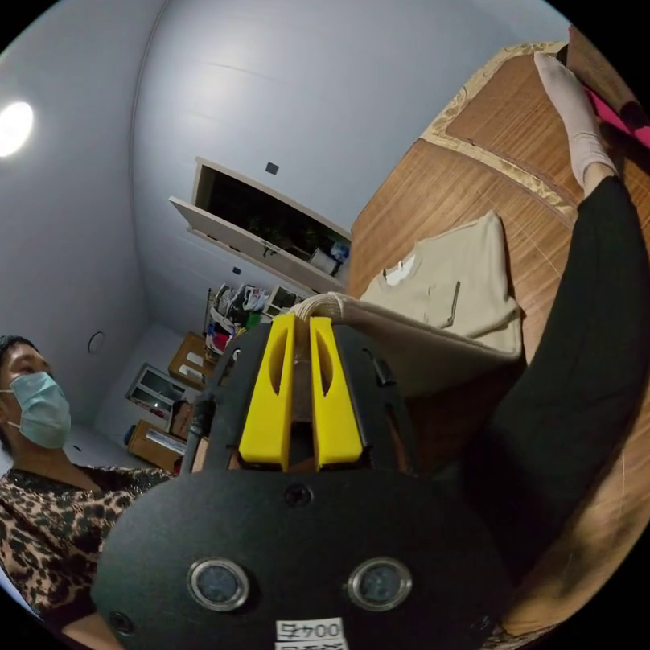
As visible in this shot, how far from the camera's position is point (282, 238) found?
325.1cm

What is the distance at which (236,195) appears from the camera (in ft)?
8.978

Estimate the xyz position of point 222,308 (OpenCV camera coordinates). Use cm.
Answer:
(-197.0, -32.4, 404.5)

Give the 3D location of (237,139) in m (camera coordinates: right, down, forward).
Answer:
(-0.940, -2.111, 1.919)

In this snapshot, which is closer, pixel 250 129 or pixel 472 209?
pixel 472 209

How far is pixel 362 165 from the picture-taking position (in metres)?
2.094

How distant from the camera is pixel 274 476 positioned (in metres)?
0.049

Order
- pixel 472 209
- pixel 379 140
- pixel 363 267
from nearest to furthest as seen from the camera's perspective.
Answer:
pixel 472 209, pixel 363 267, pixel 379 140

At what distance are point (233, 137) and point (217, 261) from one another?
215.2cm

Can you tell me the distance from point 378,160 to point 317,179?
73.4 cm

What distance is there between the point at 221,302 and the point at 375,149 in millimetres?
3599

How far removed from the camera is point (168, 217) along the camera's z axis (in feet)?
9.392

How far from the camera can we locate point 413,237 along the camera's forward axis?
0.943 meters

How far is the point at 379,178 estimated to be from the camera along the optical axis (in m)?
2.184

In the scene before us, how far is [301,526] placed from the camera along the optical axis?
0.040 meters

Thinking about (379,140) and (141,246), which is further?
(141,246)

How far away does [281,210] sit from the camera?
9.611ft

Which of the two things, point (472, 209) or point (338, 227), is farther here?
point (338, 227)

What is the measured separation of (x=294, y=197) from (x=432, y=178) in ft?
6.659

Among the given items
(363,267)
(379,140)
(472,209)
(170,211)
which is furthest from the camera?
(170,211)

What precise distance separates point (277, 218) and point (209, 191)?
1.109 meters

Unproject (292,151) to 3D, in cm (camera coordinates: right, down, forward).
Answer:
(-32.0, -190.7, 203.9)

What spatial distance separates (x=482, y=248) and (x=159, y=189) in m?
3.922
